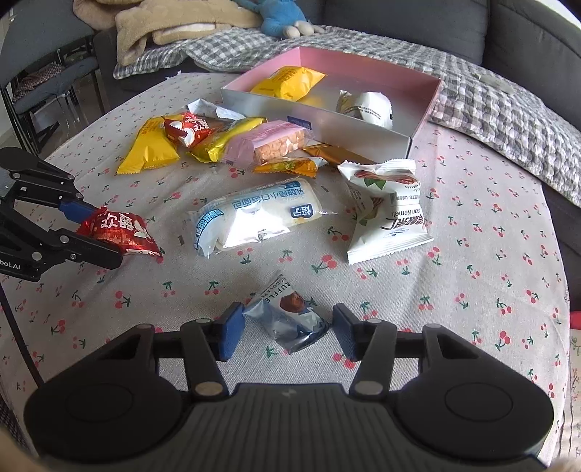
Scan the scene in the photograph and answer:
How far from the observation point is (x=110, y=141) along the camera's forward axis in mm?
341

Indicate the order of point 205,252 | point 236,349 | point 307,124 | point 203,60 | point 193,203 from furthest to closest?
point 203,60 → point 307,124 → point 193,203 → point 205,252 → point 236,349

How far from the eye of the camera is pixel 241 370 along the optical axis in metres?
0.145

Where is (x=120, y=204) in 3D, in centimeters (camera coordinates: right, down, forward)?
(-18.0, -4.6, 24.7)

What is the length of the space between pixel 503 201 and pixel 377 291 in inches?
8.62

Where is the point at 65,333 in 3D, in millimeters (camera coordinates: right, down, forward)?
(-174, 67, 149)

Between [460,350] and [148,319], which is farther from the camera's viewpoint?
[148,319]

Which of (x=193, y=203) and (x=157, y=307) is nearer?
(x=157, y=307)

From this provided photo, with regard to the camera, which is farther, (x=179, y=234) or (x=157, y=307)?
(x=179, y=234)

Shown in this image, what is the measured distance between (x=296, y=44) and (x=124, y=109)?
378mm

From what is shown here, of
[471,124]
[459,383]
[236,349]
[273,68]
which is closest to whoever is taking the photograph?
[459,383]

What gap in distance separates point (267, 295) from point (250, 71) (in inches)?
13.68

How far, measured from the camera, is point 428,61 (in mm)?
387

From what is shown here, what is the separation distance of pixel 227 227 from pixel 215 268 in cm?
3.1

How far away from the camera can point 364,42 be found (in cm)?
54.3

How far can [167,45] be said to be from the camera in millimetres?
595

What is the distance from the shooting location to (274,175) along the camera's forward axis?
251 millimetres

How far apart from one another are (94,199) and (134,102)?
323 mm

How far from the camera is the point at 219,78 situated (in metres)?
0.475

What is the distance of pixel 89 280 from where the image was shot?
179 mm

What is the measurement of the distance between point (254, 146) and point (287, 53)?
0.934ft

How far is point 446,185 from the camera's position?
0.252 meters

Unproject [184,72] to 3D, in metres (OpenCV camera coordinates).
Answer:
(-0.265, -0.447, 0.550)
